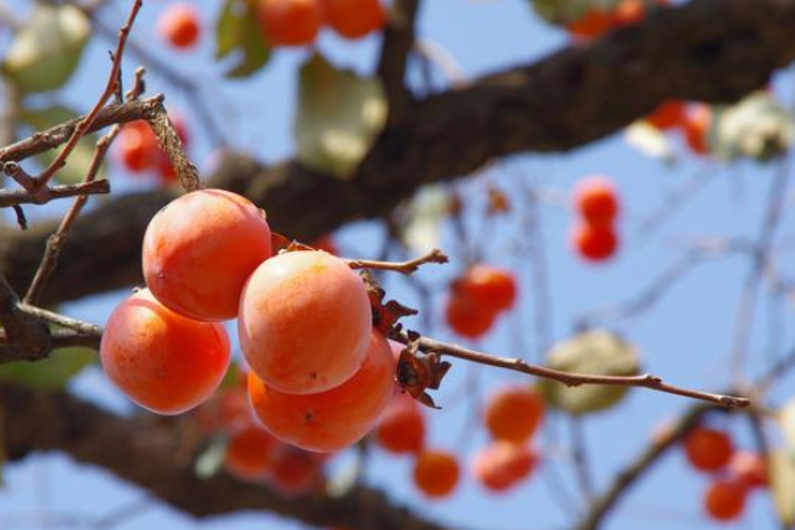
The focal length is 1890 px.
The real-world length of the persimmon stem at pixel 573,375 comes to approximately 0.145 m.
Judging from the image, the persimmon at pixel 330,406 is about 0.056 m long.
Going straight from the persimmon at pixel 330,406 to the leaf at pixel 337,117 covers 0.917 m.
Between the persimmon stem at pixel 573,375 and the leaf at pixel 337,117, the lens is nearest to the persimmon stem.
